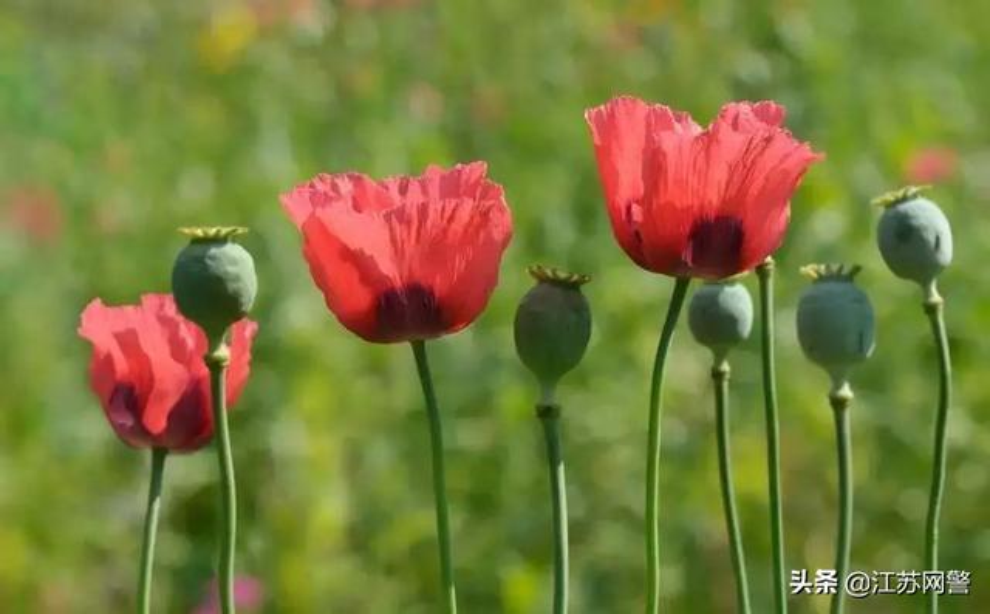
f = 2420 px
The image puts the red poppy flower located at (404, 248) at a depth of 100.2 centimetres.
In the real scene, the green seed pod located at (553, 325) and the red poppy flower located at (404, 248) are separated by 8.1 centimetres, point to point.
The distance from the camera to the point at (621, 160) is 99.9 centimetres.
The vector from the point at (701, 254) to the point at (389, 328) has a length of 13.2 centimetres.
